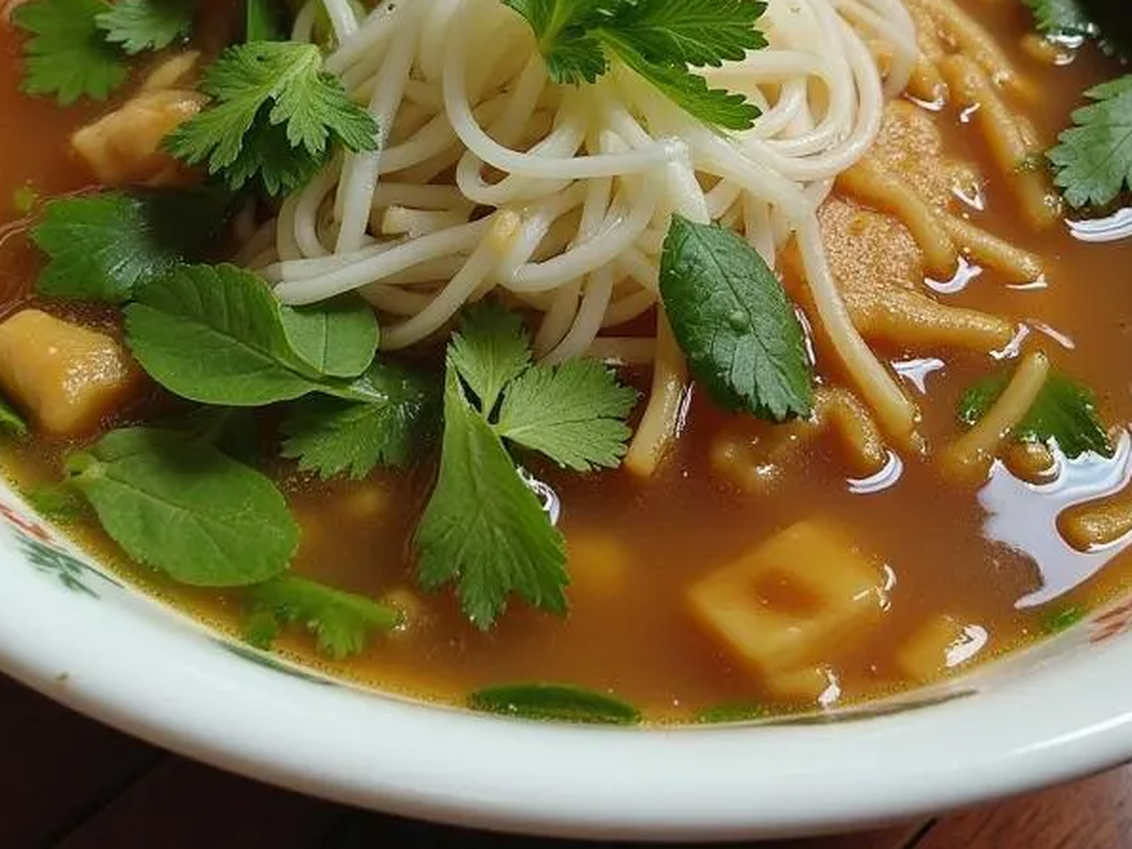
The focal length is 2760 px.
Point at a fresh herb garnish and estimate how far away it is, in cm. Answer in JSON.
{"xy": [624, 12], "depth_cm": 30.4}
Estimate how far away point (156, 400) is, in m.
0.294
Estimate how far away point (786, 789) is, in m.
0.239
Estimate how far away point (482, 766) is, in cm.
23.9
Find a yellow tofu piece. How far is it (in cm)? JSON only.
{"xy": [792, 598], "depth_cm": 28.3}
